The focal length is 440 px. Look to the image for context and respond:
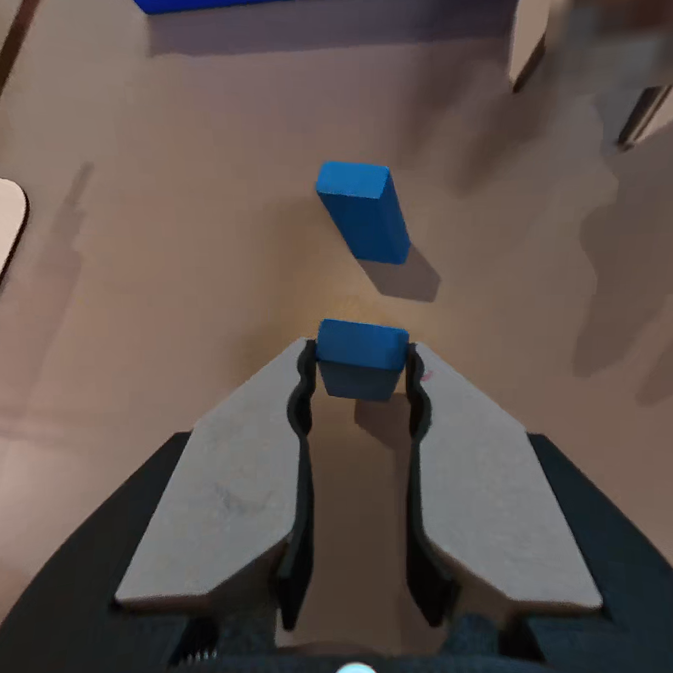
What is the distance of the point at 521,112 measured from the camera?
246 millimetres

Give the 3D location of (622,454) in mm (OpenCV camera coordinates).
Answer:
(124, 51, 179)

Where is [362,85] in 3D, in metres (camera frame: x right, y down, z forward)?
(0.017, -0.148, 0.282)

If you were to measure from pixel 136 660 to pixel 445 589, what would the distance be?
44mm

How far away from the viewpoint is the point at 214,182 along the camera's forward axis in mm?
294

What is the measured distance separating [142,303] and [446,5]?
253mm

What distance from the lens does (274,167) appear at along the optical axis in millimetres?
283

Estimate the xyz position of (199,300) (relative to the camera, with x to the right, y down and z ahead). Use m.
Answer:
(-0.080, -0.019, 0.270)

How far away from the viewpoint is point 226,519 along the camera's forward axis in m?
0.07

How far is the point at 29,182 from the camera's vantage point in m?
0.34

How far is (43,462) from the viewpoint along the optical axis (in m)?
0.27

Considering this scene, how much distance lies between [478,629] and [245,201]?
26.7 cm

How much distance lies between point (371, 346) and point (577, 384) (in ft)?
0.37

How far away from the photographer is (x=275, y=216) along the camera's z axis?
27.2 cm

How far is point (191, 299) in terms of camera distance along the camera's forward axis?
0.27 m

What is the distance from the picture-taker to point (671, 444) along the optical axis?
0.575 feet

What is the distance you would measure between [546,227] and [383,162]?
9.8 centimetres
